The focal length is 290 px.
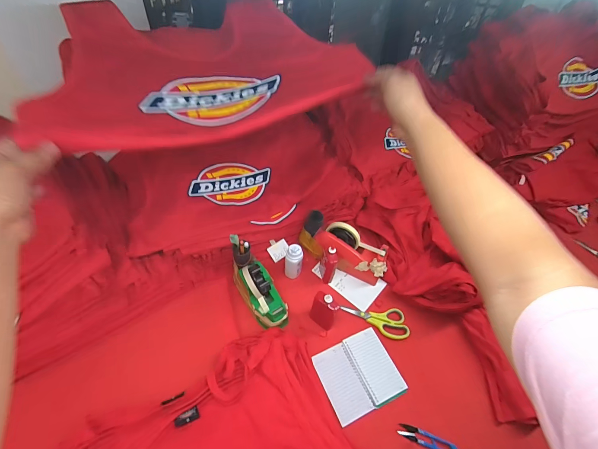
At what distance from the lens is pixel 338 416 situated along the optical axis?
548 millimetres

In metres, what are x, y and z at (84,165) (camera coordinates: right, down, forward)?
(-0.547, -0.150, 0.740)

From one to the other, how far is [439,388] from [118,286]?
2.270 ft

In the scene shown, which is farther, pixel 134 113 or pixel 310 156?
pixel 310 156

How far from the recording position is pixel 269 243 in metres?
0.77

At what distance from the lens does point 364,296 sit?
71.8cm

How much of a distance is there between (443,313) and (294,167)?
1.700 ft

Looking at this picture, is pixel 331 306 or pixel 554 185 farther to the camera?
pixel 554 185

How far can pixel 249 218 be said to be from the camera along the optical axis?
0.73 m

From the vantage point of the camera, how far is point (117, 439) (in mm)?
468

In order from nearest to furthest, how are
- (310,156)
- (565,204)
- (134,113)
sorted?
(134,113), (310,156), (565,204)

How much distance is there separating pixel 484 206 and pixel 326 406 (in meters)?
0.45

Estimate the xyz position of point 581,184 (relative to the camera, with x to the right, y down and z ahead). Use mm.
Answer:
(871, -123, 892)

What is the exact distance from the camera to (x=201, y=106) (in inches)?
18.90

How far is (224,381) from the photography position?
54.2 centimetres

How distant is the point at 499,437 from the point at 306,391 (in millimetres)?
369

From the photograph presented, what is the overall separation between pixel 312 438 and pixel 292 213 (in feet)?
1.61

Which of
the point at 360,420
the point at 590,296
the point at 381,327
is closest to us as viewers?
the point at 590,296

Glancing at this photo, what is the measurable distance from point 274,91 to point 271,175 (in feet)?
1.09

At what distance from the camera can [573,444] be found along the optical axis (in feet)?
0.63

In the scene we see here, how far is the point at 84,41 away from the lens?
46.3 cm

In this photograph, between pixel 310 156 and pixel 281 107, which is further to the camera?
pixel 310 156

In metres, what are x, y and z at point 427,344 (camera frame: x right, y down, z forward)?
(0.286, 0.266, 0.645)
